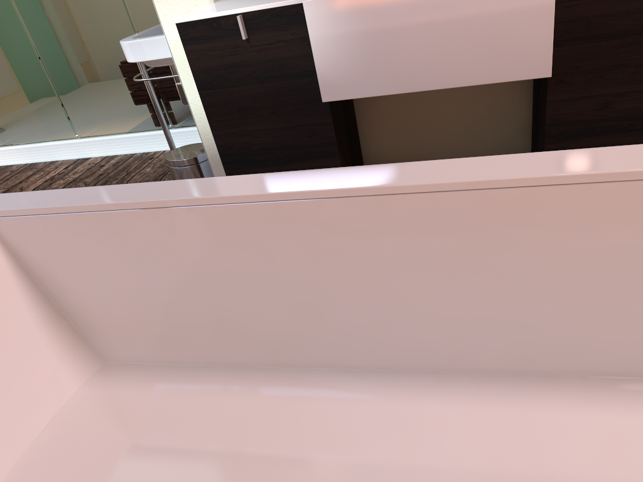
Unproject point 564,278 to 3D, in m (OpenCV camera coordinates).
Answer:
(0.39, 0.02, 0.88)

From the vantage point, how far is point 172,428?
1.02 m

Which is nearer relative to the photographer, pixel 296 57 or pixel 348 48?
pixel 348 48

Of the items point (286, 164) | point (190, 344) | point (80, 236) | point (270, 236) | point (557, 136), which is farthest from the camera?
point (286, 164)

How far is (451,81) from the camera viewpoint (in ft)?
4.98

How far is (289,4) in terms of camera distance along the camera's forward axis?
61.5 inches

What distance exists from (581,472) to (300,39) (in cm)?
132

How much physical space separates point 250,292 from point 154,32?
1.96 meters

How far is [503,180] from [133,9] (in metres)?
2.92

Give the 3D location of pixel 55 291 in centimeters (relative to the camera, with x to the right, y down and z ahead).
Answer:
(-56, 6, 116)

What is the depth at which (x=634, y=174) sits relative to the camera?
76 centimetres

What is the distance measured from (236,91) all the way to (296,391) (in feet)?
3.51

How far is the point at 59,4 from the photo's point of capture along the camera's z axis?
3.15 metres

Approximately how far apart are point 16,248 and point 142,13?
2423 millimetres

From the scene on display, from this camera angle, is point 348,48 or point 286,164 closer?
point 348,48

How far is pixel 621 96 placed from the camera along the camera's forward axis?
1524mm

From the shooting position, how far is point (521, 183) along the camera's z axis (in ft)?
2.64

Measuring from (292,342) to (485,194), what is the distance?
0.47 m

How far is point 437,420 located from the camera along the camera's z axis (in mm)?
933

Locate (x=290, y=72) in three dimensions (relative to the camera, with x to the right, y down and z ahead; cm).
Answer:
(-9, -57, 167)

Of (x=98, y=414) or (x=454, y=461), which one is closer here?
(x=454, y=461)

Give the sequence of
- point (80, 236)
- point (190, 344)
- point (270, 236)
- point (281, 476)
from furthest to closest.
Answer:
point (190, 344)
point (80, 236)
point (270, 236)
point (281, 476)

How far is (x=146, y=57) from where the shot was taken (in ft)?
7.53
